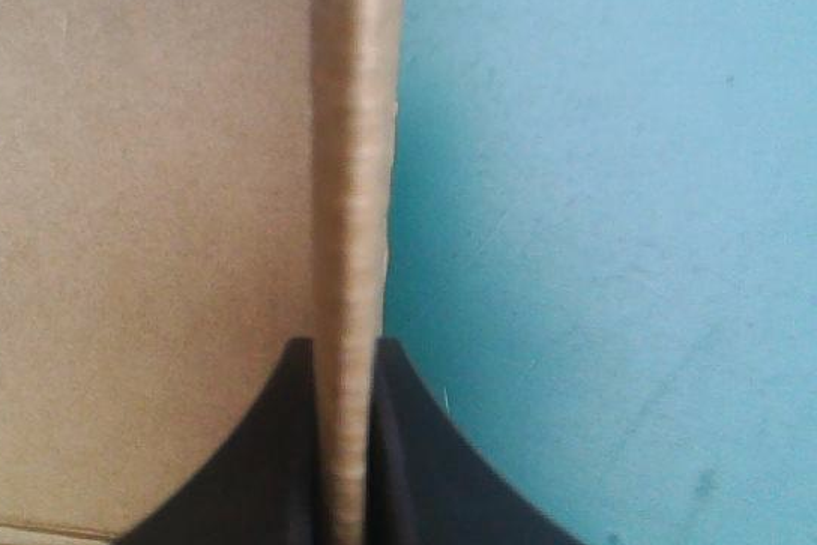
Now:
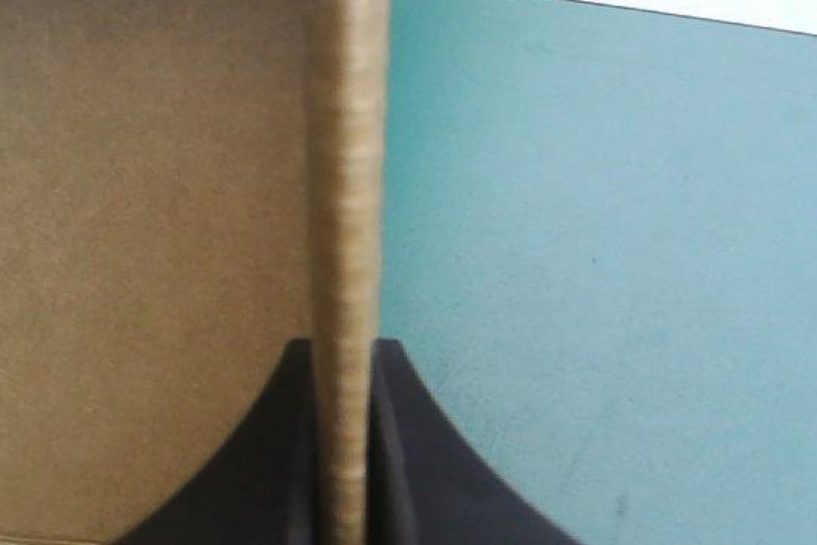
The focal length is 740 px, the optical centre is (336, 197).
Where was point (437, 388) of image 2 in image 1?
[439, 289]
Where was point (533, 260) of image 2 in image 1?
[621, 75]
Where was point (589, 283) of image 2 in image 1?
[715, 119]
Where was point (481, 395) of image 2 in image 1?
[508, 304]
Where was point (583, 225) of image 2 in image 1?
[720, 10]
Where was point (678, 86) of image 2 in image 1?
out of view
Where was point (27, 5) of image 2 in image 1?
out of view
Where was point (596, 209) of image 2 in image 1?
out of view
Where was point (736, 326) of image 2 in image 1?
out of view
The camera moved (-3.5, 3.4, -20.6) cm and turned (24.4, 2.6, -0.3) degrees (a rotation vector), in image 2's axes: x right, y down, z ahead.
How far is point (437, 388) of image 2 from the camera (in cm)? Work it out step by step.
Same point in image 1: (439, 289)
Lens distortion: small
With the camera's turn undone = (439, 289) rotated by (-24.4, -2.6, 0.3) degrees = (417, 649)
Parallax in y = 649 - 388 = 261 px
Pixels from centre = 649 - 197 = 452 px
Depth = (focal length · move down - pixels from centre · move ahead) / parallax = (740 · 3.4 - 452 · (-20.6)) / 261 = (2516 - (-9311.2)) / 261 = 11827.2 / 261 = 45.3 cm
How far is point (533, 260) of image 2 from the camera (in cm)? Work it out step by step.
Same point in image 1: (621, 75)
Lens distortion: small
With the camera's turn undone = (621, 75) rotated by (-24.4, -2.6, 0.3) degrees = (588, 397)
Parallax in y = 397 - 260 = 137 px
Pixels from centre = 397 - 197 = 200 px
Depth = (focal length · move down - pixels from centre · move ahead) / parallax = (740 · 3.4 - 200 · (-20.6)) / 137 = (2516 - (-4120)) / 137 = 6636 / 137 = 48.4 cm
